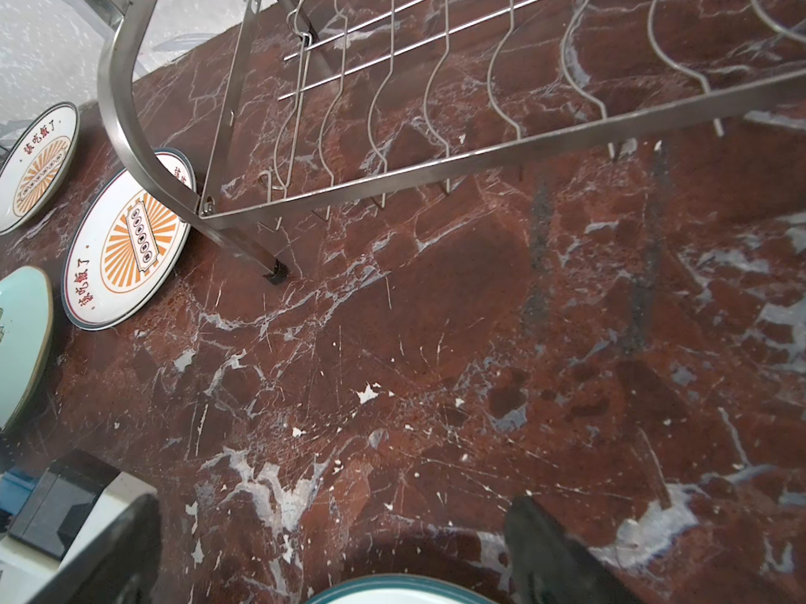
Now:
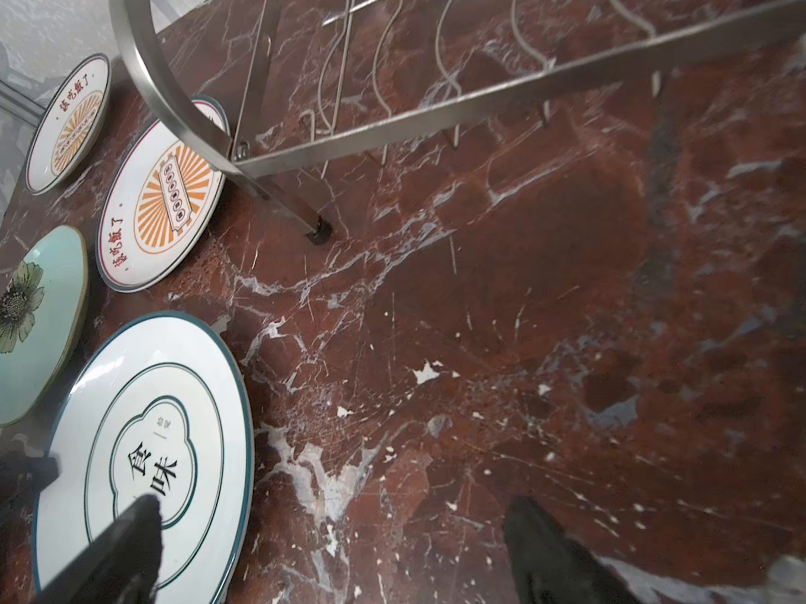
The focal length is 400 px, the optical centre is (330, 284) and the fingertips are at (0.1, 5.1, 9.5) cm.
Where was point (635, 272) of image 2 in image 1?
[523, 306]
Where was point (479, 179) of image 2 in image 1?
[408, 230]
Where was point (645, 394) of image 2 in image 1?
[532, 401]
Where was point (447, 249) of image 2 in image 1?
[384, 287]
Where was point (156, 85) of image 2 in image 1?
[131, 147]
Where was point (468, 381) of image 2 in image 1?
[401, 398]
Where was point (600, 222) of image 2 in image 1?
[498, 266]
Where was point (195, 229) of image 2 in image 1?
[162, 270]
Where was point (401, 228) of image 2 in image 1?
[346, 270]
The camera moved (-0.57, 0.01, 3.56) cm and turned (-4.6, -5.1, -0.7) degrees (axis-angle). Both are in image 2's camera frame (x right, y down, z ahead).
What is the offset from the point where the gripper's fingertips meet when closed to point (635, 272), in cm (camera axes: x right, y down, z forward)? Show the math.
Same point in image 1: (523, 306)
Lens distortion: small
With the camera's turn undone = (523, 306) rotated by (4.6, 5.1, 0.7) degrees = (569, 277)
Disparity in x = 569 - 635 = -66 px
Pixels from centre = 569 - 330 = 239 px
Depth = (focal length * move right - pixels from centre * move ahead) / disparity = (400 * (-0.57) - 239 * 3.56) / (-66) = (-228 - 850.84) / (-66) = -1078.84 / (-66) = 16.3 cm
Right of the camera = (x - centre x) * depth / focal length = (635 - 330) * 16.3 / 400 = 12.4 cm
Down from the camera = (y - centre y) * depth / focal length = (272 - 284) * 16.3 / 400 = -0.5 cm
From the fingertips = (right, down, depth) - fingertips = (12.4, -0.5, 16.3) - (0.1, 5.1, 9.5) = (12.3, -5.6, 6.8) cm
Would the fingertips close on that exact spot? no
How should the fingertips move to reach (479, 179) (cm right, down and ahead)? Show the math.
Same point in image 1: (408, 230)
Lens distortion: small
With the camera's turn undone = (408, 230) rotated by (4.6, 5.1, 0.7) degrees = (448, 197)
Disparity in x = 448 - 479 = -31 px
Pixels from centre = 448 - 330 = 118 px
Depth = (focal length * move right - pixels from centre * move ahead) / disparity = (400 * (-0.57) - 118 * 3.56) / (-31) = (-228 - 420.08) / (-31) = -648.08 / (-31) = 20.9 cm
Right of the camera ~ 7.8 cm
Down from the camera ~ -5.1 cm
From the fingertips = (right, down, depth) - fingertips = (7.8, -5.1, 20.9) - (0.1, 5.1, 9.5) = (7.7, -10.2, 11.4) cm
Would the fingertips close on that exact spot? no
